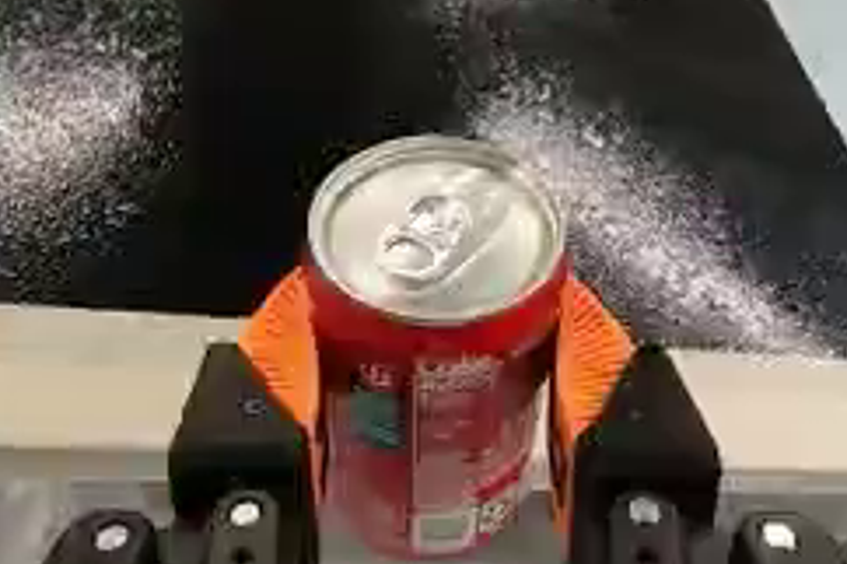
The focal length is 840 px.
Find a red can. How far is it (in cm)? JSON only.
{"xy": [432, 243], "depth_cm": 18.6}
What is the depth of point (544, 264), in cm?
18.1
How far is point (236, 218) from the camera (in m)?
0.335
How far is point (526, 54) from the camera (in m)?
0.457
